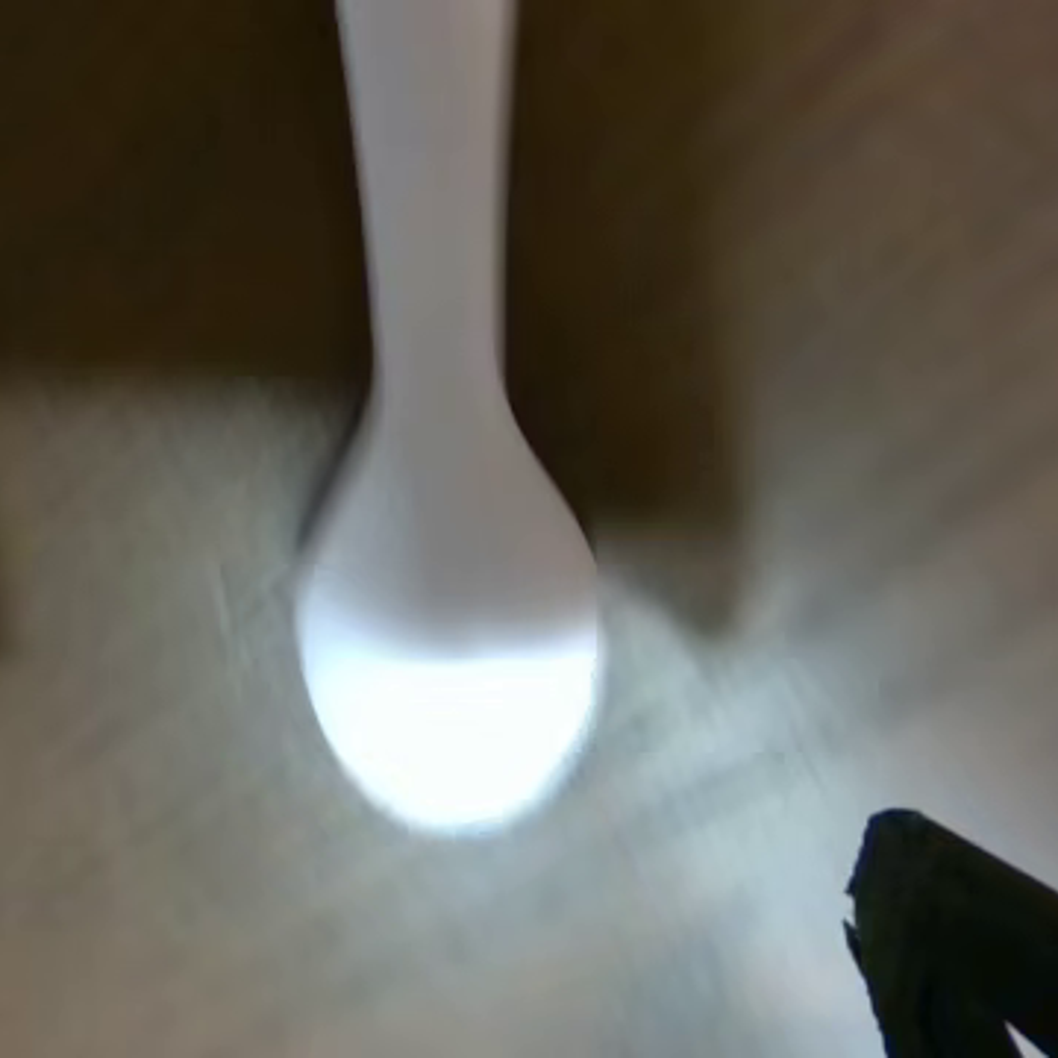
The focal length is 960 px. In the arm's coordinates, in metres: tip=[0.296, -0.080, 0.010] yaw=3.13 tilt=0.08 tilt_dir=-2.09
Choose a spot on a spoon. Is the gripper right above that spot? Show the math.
Spoon: at (451, 574)
Where the gripper would land: (393, 773)
Offset right in the image ≈ 0.006 m
Offset up in the image ≈ 0.025 m
Image right, in the arm's axes = (cos(yaw), sin(yaw)) = (cos(3.13), sin(3.13)) = (-1.000, 0.012)
Image up, in the arm's axes = (-sin(yaw), cos(yaw)) = (-0.012, -1.000)
Move = offset right · image right + offset up · image up = 0.006 · (-1.000, 0.012) + 0.025 · (-0.012, -1.000) = (-0.006, -0.025) m
Goal = tip + move = (0.296, -0.080) + (-0.006, -0.025) = (0.290, -0.105) m
Distance to move = √((-0.006)² + (-0.025)²) = 0.026 m
Lined up (within 0.02 m)? 0.026 ≥ 0.02, so no
